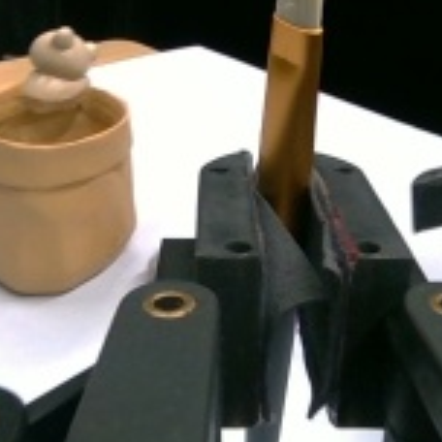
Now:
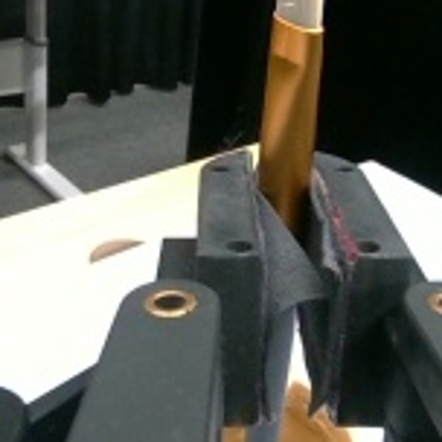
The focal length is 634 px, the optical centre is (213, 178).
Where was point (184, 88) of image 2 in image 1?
hidden
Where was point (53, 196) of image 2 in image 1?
out of view
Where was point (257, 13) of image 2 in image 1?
out of view
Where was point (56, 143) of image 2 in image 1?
out of view
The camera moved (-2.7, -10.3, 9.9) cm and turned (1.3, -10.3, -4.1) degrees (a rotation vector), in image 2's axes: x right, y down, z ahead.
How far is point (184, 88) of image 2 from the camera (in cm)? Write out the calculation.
In image 1: hidden, so can't triangulate
Depth ~ 259.7 cm
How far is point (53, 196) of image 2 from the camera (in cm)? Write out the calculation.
In image 1: out of view, so can't triangulate
Depth ~ 174.8 cm
